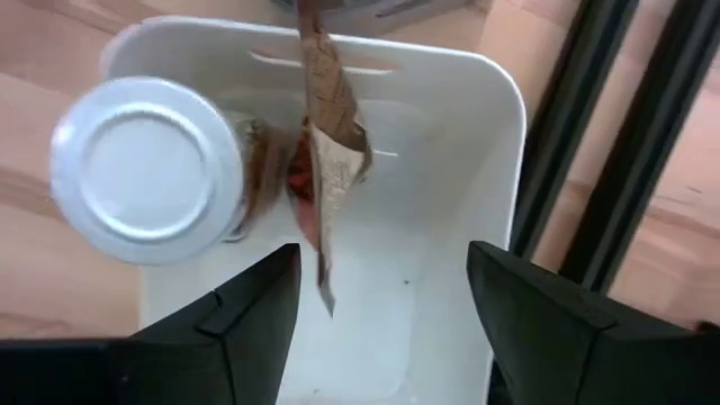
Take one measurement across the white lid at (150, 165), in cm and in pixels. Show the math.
Actual span ≈ 4.4 cm
Endpoints: (142, 264), (159, 78)
Apparent span = √((159 - 142)² + (264 - 78)²) = 187 px
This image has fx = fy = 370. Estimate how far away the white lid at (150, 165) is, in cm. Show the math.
Distance = focal length · actual span / apparent span = 370 · 4.4 / 187 = 8.7 cm
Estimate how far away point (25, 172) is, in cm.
18.3
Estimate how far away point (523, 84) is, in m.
0.206
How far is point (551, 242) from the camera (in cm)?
22.2
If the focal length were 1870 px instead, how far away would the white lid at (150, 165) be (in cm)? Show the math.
Distance = focal length · actual span / apparent span = 1870 · 4.4 / 187 = 44.0 cm
